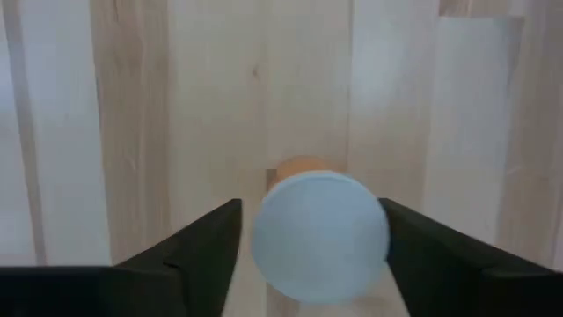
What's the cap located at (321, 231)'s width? about 4.4 centimetres
